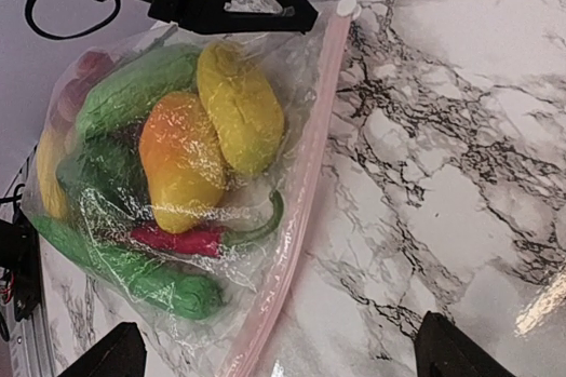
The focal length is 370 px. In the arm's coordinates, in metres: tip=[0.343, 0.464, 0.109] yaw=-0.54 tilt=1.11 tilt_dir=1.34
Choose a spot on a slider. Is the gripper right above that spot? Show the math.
Slider: pixel (347, 7)
Going straight down, the gripper lands at: (380, 344)
Offset right in the image ≈ 0.018 m, after correcting for the viewing angle (in raw pixels, the point is left of the landing spot)
Offset up in the image ≈ 0.210 m
Image right, in the arm's axes = (cos(yaw), sin(yaw)) = (cos(-0.54), sin(-0.54)) = (0.858, -0.514)
Image up, in the arm's axes = (-sin(yaw), cos(yaw)) = (0.514, 0.858)
Move = offset right × image right + offset up × image up = 0.018 × (0.858, -0.514) + 0.210 × (0.514, 0.858) = (0.123, 0.171) m
Target = tip + move = (0.343, 0.464) + (0.123, 0.171) = (0.466, 0.635) m
Distance to move = √(0.123² + 0.171²) = 0.211 m
Lined up (within 0.02 m)? 0.211 ≥ 0.02, so no
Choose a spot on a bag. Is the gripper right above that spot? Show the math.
Bag: pixel (77, 190)
Going straight down, the gripper lands at: (380, 344)
Offset right in the image ≈ -0.193 m
Offset up in the image ≈ 0.107 m
Image right, in the arm's axes = (cos(yaw), sin(yaw)) = (cos(-0.54), sin(-0.54)) = (0.858, -0.514)
Image up, in the arm's axes = (-sin(yaw), cos(yaw)) = (0.514, 0.858)
Move = offset right × image right + offset up × image up = -0.193 × (0.858, -0.514) + 0.107 × (0.514, 0.858) = (-0.111, 0.191) m
Target = tip + move = (0.343, 0.464) + (-0.111, 0.191) = (0.232, 0.655) m
Distance to move = √((-0.111)² + 0.191²) = 0.221 m
Lined up (within 0.02 m)? 0.221 ≥ 0.02, so no
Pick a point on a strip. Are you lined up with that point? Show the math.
Strip: pixel (293, 201)
Going straight down, the gripper lands at: (380, 344)
Offset right in the image ≈ -0.040 m
Offset up in the image ≈ 0.084 m
Image right, in the arm's axes = (cos(yaw), sin(yaw)) = (cos(-0.54), sin(-0.54)) = (0.858, -0.514)
Image up, in the arm's axes = (-sin(yaw), cos(yaw)) = (0.514, 0.858)
Move = offset right × image right + offset up × image up = -0.040 × (0.858, -0.514) + 0.084 × (0.514, 0.858) = (0.009, 0.093) m
Target = tip + move = (0.343, 0.464) + (0.009, 0.093) = (0.352, 0.557) m
Distance to move = √(0.009² + 0.093²) = 0.093 m
Lined up (within 0.02 m)? 0.093 ≥ 0.02, so no
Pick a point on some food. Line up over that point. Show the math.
Food: pixel (206, 136)
Going straight down, the gripper lands at: (380, 344)
Offset right in the image ≈ -0.087 m
Offset up in the image ≈ 0.132 m
Image right, in the arm's axes = (cos(yaw), sin(yaw)) = (cos(-0.54), sin(-0.54)) = (0.858, -0.514)
Image up, in the arm's axes = (-sin(yaw), cos(yaw)) = (0.514, 0.858)
Move = offset right × image right + offset up × image up = -0.087 × (0.858, -0.514) + 0.132 × (0.514, 0.858) = (-0.007, 0.158) m
Target = tip + move = (0.343, 0.464) + (-0.007, 0.158) = (0.336, 0.622) m
Distance to move = √((-0.007)² + 0.158²) = 0.158 m
Lined up to begin with (within 0.02 m)? 0.158 ≥ 0.02, so no
